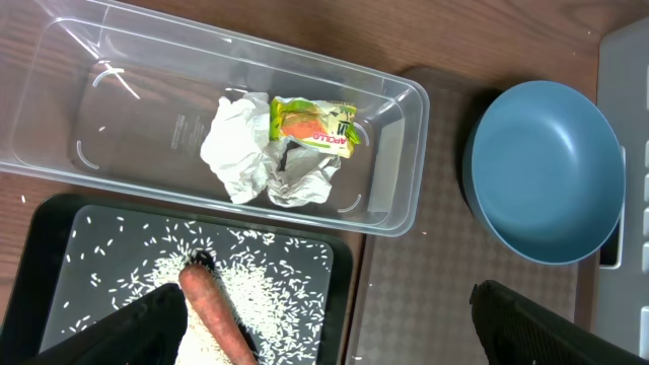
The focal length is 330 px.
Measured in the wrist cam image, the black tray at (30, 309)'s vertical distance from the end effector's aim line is 14.7 cm down.
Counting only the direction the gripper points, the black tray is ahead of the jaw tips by 13.1 cm.
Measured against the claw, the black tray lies left.
